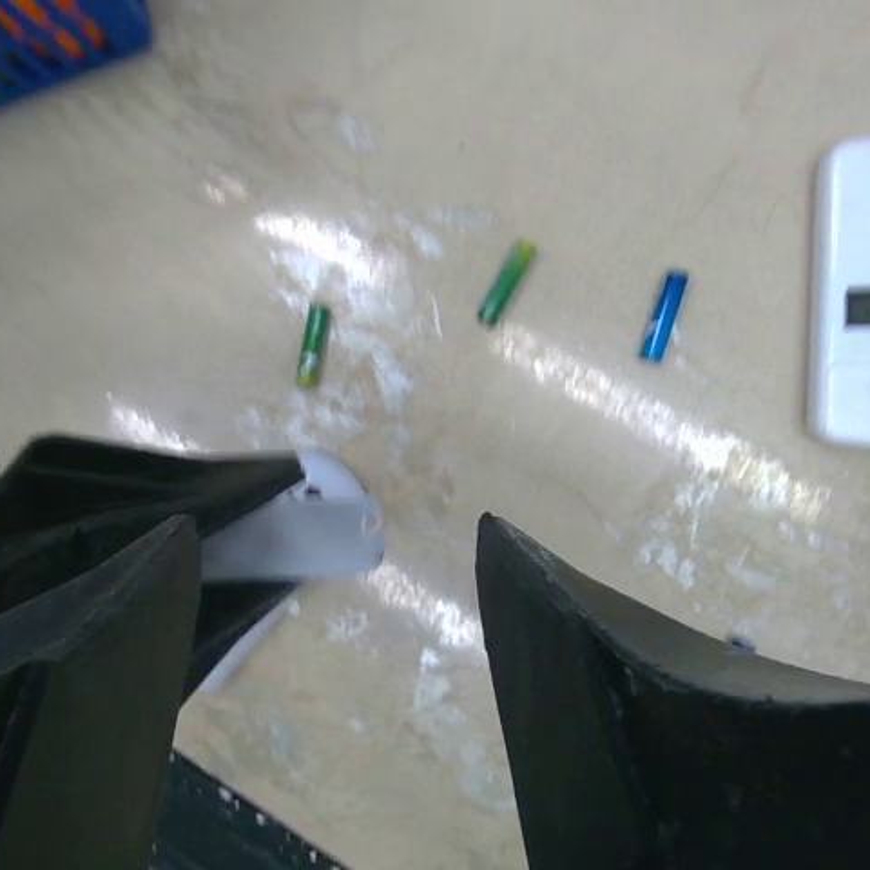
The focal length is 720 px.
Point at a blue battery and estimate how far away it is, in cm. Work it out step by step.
Pixel: (675, 285)
Opposite edges: (649, 359), (679, 271)
Apparent span = √((679 − 649)² + (359 − 271)²) = 93 px
Physical span ≈ 4.2 cm
Depth = focal length × physical span / apparent span = 720 × 4.2 / 93 = 32.5 cm
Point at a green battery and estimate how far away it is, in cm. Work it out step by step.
Pixel: (521, 254)
Opposite edges: (484, 324), (528, 243)
Apparent span = √((528 − 484)² + (324 − 243)²) = 92 px
Physical span ≈ 4.4 cm
Depth = focal length × physical span / apparent span = 720 × 4.4 / 92 = 34.4 cm
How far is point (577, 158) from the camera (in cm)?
34.7
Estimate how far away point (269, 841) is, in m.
0.386
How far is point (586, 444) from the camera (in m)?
0.348
